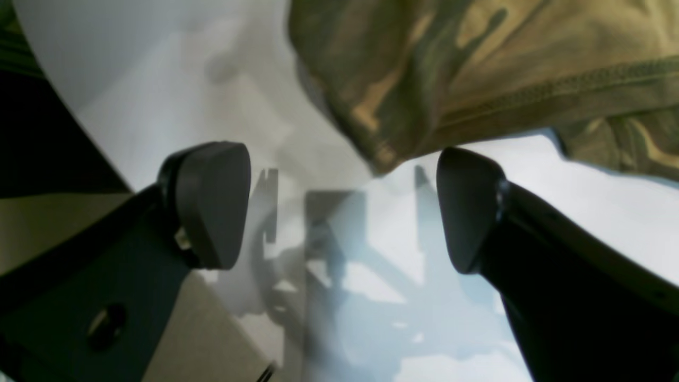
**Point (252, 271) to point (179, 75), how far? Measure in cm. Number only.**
13.9

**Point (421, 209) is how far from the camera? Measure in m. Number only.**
0.146

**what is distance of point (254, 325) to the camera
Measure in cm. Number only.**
17.9

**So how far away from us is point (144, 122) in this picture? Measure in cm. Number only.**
20.4

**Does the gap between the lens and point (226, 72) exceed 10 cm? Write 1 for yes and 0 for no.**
1

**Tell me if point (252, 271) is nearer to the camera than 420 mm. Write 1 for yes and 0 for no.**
1

